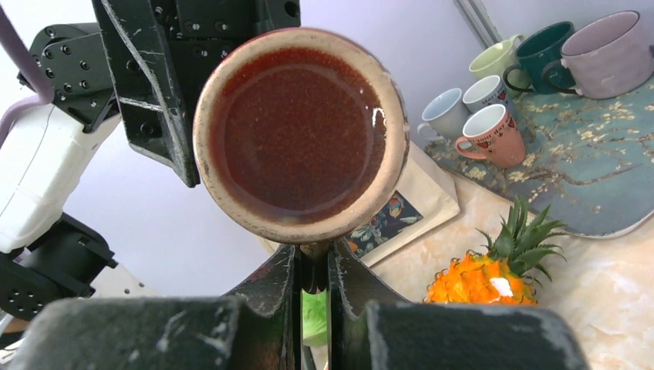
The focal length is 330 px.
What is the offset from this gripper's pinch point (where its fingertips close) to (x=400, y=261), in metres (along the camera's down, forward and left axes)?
(0.106, 0.417, -0.129)

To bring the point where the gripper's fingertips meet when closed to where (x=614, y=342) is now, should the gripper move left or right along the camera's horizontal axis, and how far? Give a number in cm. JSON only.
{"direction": "right", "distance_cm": 26.1}

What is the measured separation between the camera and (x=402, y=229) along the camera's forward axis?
1.856ft

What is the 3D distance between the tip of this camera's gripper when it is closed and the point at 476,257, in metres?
0.271

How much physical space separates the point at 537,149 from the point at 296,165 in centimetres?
53.7

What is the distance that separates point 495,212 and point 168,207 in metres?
0.606

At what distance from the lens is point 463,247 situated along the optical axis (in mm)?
490

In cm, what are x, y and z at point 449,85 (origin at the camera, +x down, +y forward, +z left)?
(-23.3, 76.3, -28.0)

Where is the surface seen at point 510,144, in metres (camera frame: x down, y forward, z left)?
(-0.064, 0.496, -0.275)

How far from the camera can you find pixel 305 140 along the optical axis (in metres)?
0.093

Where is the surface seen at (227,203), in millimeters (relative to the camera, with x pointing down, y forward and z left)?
(4, 90, 27)

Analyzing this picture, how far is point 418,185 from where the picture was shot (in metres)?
0.537

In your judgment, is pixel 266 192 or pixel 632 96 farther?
pixel 632 96

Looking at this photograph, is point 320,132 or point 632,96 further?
point 632,96

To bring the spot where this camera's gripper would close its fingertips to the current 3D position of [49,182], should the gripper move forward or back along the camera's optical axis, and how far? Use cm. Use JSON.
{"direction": "forward", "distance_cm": 14.4}

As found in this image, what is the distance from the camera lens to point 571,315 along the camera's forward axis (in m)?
0.332

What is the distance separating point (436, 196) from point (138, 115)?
1.523 feet

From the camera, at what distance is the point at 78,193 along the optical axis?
63.1 centimetres

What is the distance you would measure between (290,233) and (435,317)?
2.43 inches

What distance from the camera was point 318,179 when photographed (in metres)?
0.094

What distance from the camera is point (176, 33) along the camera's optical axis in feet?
0.549

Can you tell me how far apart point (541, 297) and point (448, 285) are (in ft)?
0.395

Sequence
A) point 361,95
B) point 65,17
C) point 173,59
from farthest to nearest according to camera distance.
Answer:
point 65,17 → point 173,59 → point 361,95

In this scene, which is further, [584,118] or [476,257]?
[584,118]

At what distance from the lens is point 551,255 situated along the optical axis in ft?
1.277

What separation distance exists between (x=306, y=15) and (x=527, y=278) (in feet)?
1.918

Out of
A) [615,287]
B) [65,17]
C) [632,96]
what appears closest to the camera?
[615,287]
